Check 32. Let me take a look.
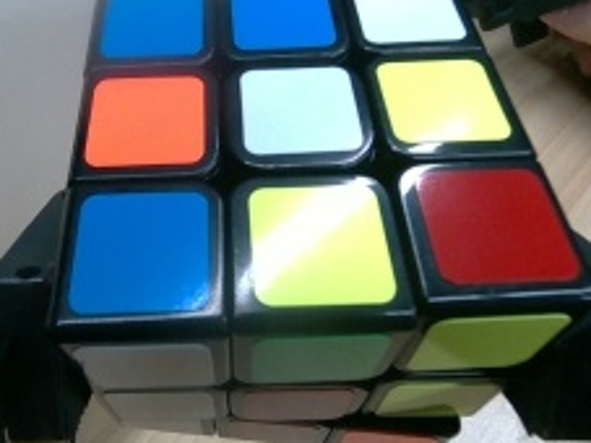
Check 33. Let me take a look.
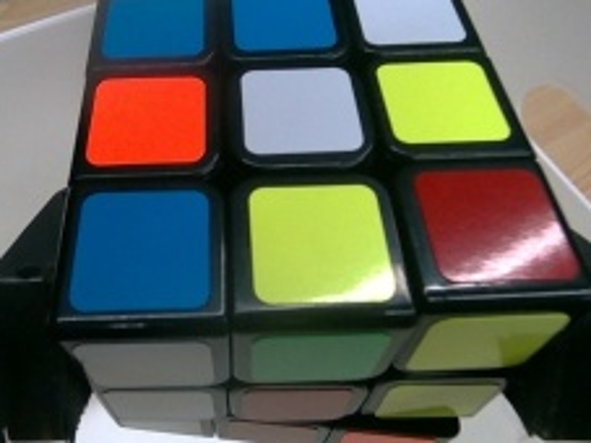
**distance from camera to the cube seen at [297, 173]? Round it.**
8 cm

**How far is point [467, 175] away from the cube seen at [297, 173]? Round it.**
2 cm

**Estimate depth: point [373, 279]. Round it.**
7 cm

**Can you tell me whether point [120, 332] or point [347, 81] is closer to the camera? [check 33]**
point [120, 332]

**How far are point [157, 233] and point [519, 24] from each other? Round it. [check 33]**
17 cm

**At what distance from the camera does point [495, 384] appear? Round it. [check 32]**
9 cm

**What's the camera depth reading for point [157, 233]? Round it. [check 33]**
7 cm

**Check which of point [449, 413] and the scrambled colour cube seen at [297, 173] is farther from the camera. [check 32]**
point [449, 413]

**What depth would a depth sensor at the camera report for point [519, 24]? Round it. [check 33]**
19 cm

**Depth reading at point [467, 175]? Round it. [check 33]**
8 cm

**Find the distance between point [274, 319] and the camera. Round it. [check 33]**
7 cm

